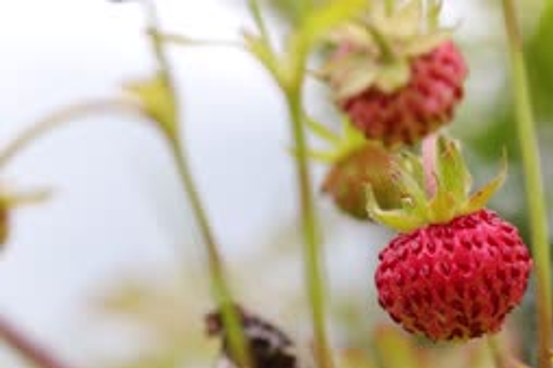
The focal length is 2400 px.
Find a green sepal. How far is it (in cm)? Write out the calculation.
Location: (438, 197)
Edges: (369, 214), (506, 164)
Size in the image = sqrt((506 - 369)**2 + (214 - 164)**2) = 146 px
True size ~ 1.2 cm
Depth = focal length * true size / size in the image = 2400 * 1.2 / 146 = 19.7 cm
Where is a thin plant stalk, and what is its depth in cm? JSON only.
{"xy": [229, 321], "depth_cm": 16.8}
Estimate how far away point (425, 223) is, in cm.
19.2
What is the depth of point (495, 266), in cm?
18.8
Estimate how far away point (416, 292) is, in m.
0.189
